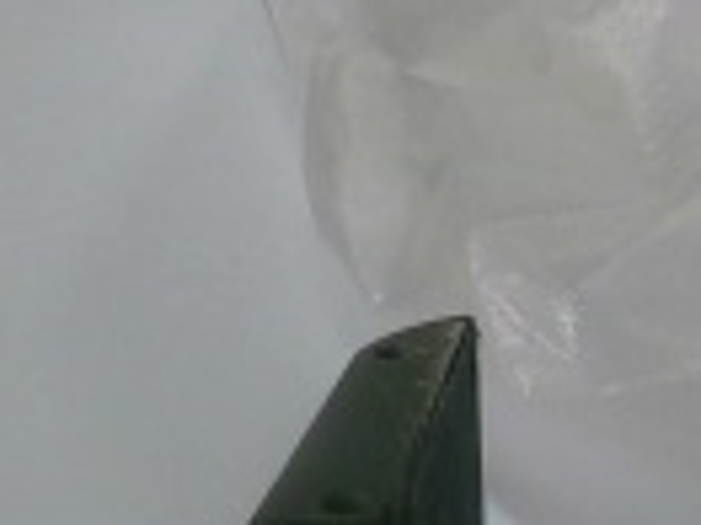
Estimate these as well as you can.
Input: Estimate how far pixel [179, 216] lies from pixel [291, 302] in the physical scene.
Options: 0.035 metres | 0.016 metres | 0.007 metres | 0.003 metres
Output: 0.035 metres
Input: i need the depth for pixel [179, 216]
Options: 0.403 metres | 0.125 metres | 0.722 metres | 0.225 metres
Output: 0.225 metres
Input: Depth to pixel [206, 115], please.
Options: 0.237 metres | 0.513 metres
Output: 0.237 metres
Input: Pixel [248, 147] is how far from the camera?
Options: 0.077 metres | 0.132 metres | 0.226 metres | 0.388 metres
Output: 0.226 metres
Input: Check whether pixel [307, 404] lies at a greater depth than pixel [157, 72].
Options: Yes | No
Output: No
